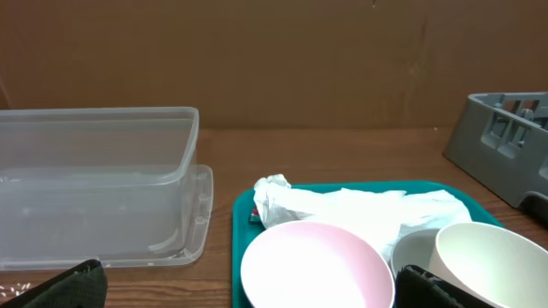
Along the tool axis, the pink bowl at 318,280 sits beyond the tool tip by 13.8 cm.
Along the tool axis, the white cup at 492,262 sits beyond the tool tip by 9.8 cm.
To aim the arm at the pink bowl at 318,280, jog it 6.1 cm right and 14.5 cm down.
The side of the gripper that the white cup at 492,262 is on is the right.
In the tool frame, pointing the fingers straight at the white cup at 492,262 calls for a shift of 17.6 cm right and 8.6 cm down.
